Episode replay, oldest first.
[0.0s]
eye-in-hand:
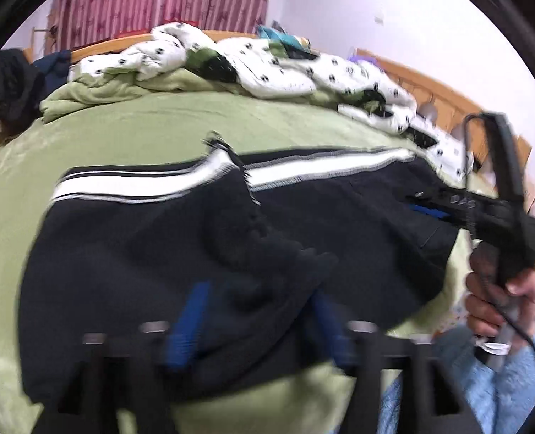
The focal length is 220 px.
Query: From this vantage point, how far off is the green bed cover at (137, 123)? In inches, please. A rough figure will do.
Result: Estimated at 15 inches.
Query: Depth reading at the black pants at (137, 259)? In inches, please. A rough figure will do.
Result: 6 inches or so.
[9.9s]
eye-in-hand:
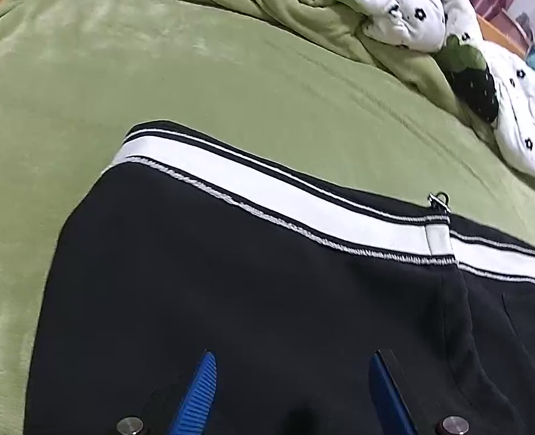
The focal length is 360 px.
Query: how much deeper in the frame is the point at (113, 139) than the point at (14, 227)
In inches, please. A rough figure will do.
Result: 3 inches farther.
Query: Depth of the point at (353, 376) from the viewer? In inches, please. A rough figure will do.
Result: That's 7 inches.
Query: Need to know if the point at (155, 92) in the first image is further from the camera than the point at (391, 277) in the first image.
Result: Yes
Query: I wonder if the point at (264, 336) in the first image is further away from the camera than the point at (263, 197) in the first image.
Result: No
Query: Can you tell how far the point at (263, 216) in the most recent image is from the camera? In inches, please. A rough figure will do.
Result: 9 inches or so.
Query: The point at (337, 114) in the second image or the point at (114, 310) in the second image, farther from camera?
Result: I think the point at (337, 114) in the second image.
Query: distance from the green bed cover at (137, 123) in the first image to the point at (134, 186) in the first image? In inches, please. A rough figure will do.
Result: I get 12 inches.
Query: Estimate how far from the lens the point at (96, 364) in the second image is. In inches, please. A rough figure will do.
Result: It's roughly 5 inches from the lens.
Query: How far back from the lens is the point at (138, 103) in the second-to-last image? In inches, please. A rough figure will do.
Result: 20 inches from the camera.
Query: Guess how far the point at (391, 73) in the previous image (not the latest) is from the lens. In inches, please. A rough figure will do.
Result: 40 inches.
